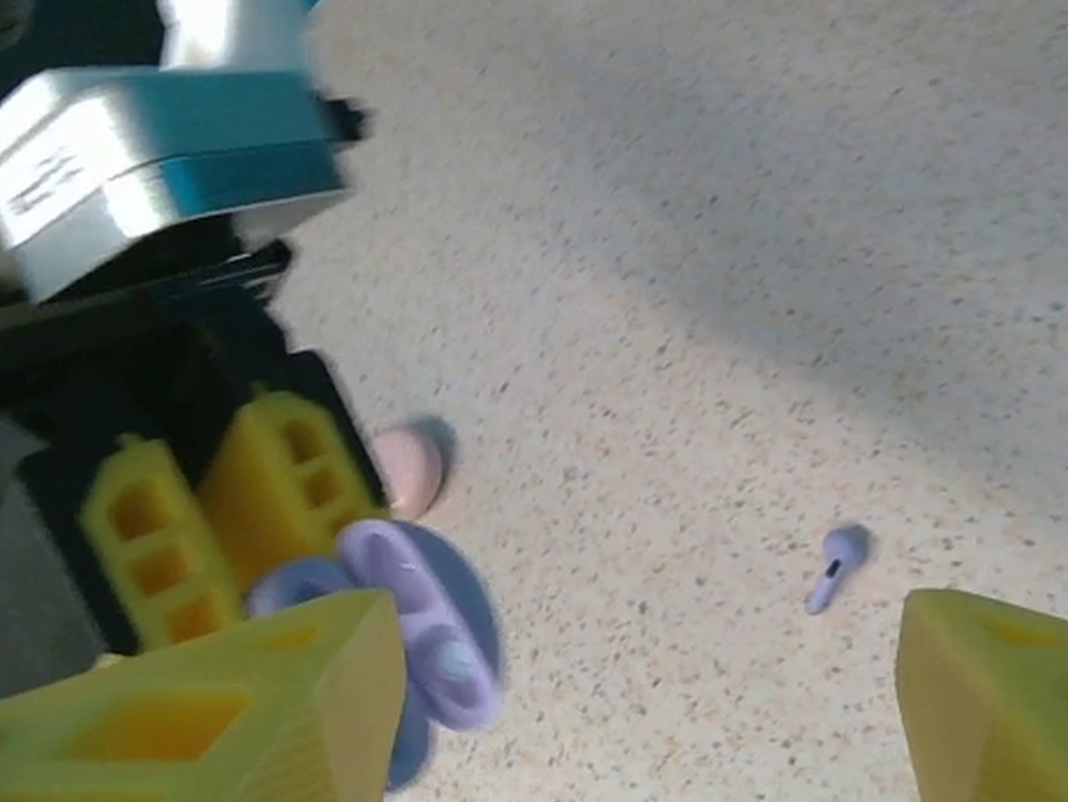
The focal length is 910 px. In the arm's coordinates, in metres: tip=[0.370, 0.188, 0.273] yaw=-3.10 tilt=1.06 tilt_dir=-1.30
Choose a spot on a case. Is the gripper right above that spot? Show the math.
Case: at (419, 622)
Going straight down, the gripper lands at: (946, 789)
Offset right in the image ≈ -0.076 m
Offset up in the image ≈ 0.022 m
Image right, in the arm's axes = (cos(yaw), sin(yaw)) = (cos(-3.10), sin(-3.10)) = (-0.999, -0.042)
Image up, in the arm's axes = (-sin(yaw), cos(yaw)) = (0.042, -0.999)
Move = offset right × image right + offset up × image up = -0.076 × (-0.999, -0.042) + 0.022 × (0.042, -0.999) = (0.077, -0.019) m
New position = tip + move = (0.370, 0.188) + (0.077, -0.019) = (0.447, 0.169) m
Length of the move = √(0.077² + (-0.019)²) = 0.079 m
Lined up (within 0.02 m)? 0.079 ≥ 0.02, so no
